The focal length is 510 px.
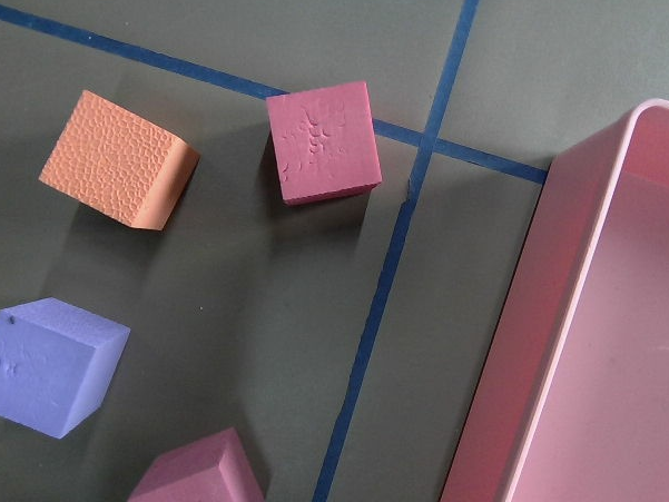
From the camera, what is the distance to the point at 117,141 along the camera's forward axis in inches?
11.63

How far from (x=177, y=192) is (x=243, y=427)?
0.556 ft

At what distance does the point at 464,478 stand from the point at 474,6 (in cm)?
31.8

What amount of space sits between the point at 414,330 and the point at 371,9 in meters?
0.225

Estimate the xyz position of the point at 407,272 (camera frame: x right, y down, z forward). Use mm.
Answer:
(51, 15, 362)

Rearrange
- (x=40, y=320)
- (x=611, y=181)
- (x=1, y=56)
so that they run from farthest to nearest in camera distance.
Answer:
(x=1, y=56), (x=40, y=320), (x=611, y=181)

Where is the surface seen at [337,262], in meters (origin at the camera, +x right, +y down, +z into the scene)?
(0.002, 0.008, 0.360)

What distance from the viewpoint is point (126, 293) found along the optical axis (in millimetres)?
355

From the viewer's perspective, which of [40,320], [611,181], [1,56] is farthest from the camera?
[1,56]

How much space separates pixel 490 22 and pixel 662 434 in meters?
0.317

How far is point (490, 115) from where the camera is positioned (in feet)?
1.185

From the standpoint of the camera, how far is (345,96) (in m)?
0.301

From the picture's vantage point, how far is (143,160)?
0.972 ft

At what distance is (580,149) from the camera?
320mm

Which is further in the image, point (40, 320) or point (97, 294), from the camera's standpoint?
point (97, 294)

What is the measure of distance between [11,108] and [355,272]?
0.262 metres

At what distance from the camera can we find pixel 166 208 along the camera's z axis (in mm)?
339

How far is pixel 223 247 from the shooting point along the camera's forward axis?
35.7cm

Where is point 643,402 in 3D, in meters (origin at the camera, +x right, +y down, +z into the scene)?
(0.221, 0.108, 0.368)

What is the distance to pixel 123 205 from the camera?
0.296 meters

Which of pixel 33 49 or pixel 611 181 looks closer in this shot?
pixel 611 181

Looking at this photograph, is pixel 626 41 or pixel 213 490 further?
pixel 626 41

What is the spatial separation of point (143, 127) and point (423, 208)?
7.45 inches
